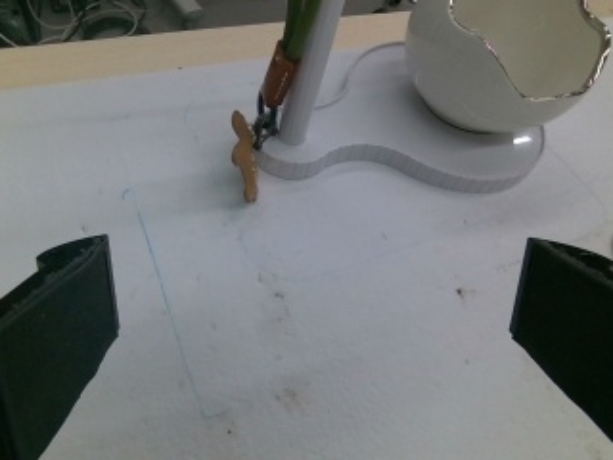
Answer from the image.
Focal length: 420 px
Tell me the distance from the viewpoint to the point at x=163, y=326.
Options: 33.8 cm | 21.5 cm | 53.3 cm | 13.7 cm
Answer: 21.5 cm
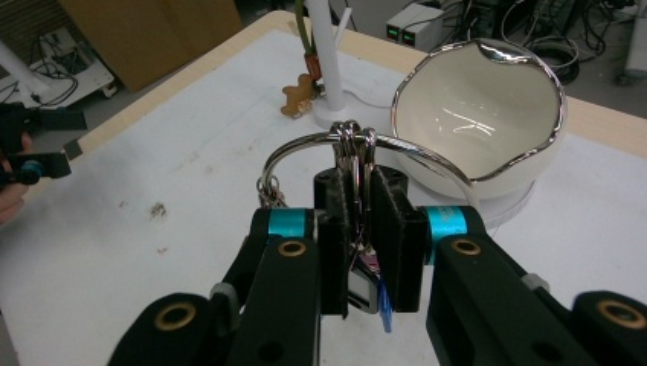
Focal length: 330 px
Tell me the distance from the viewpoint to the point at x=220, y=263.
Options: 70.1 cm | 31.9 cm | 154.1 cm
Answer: 31.9 cm
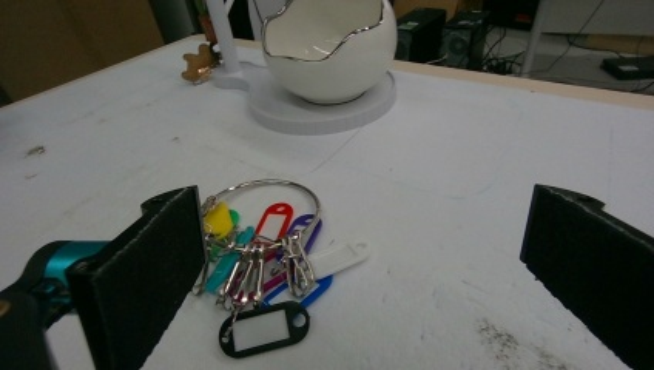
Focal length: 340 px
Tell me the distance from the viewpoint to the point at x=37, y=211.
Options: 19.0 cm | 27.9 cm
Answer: 27.9 cm
